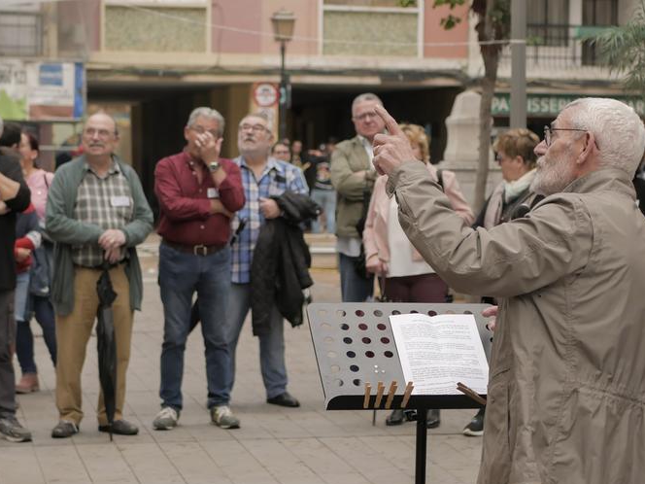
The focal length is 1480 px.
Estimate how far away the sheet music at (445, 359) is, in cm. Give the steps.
Edges: (397, 354), (486, 355)
True span ~ 29.6 cm
Apparent span = sqrt((486 - 397)**2 + (355 - 354)**2) = 89 px
Depth = focal length * true span / apparent span = 1480 * 29.6 / 89 = 492.2 cm
